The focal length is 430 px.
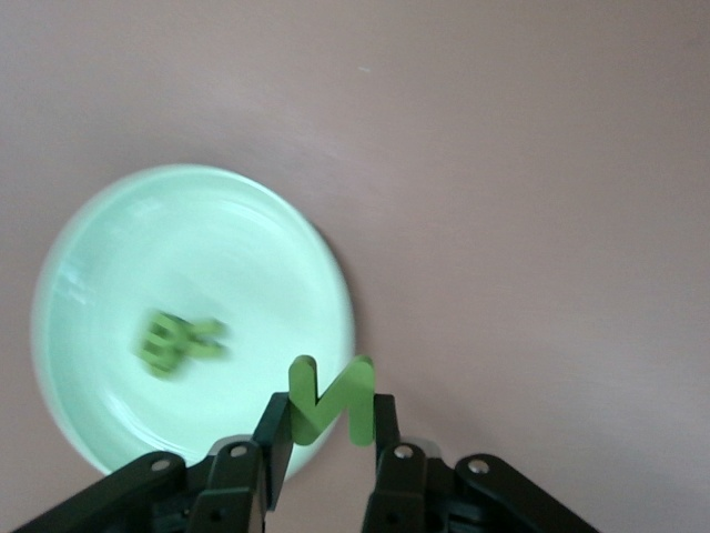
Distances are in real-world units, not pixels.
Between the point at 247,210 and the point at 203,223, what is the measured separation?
3.3cm

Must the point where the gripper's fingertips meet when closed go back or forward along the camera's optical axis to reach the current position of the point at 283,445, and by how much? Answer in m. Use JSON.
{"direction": "back", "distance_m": 0.023}

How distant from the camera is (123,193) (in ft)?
0.865

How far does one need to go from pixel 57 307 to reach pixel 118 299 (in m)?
0.035

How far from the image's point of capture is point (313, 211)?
0.272 m

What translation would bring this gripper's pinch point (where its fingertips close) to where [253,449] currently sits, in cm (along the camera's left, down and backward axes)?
(1.9, -1.3, 4.6)

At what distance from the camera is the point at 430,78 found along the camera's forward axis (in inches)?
10.37

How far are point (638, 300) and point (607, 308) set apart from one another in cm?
1.7

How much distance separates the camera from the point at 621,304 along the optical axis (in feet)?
0.803

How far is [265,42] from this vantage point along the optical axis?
280 mm

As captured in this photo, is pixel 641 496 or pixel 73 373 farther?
pixel 73 373

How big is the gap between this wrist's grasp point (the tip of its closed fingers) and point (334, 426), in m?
0.107

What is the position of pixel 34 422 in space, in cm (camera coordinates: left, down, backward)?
(22.7, 10.6, -29.9)

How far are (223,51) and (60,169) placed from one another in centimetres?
14.2

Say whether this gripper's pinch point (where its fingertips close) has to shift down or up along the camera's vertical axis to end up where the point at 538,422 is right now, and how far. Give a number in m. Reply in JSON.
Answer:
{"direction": "down", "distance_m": 0.026}

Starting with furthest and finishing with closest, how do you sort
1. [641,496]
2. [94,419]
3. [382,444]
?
[94,419]
[641,496]
[382,444]

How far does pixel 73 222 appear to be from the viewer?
11.71 inches

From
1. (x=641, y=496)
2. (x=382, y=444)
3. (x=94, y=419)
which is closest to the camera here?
(x=382, y=444)

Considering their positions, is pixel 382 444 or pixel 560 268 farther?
pixel 560 268

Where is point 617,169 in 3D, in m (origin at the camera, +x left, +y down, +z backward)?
(-0.150, -0.059, -0.247)

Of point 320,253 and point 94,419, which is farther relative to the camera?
point 94,419

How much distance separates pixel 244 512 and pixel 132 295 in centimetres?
23.8

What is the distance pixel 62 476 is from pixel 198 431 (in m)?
0.111

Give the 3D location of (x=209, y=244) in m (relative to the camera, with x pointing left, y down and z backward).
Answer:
(0.096, -0.017, -0.277)

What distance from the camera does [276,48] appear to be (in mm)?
278

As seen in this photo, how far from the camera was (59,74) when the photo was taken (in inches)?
11.86

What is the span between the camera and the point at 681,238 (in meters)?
0.241
